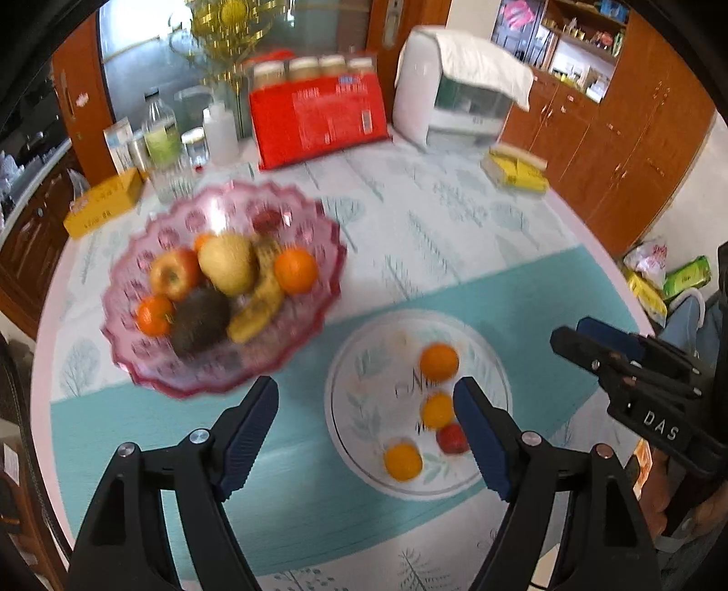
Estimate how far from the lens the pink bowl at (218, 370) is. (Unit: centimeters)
The pink bowl at (218, 370) lies at roughly 21 cm from the camera.
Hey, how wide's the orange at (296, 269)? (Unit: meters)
The orange at (296, 269) is roughly 0.04 m across.
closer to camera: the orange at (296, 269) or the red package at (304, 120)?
Comparing the orange at (296, 269) with the red package at (304, 120), the nearer to the camera is the orange.
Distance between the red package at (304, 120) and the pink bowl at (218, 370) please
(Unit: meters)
The actual distance between the red package at (304, 120) and the pink bowl at (218, 370) is close to 0.42 m.
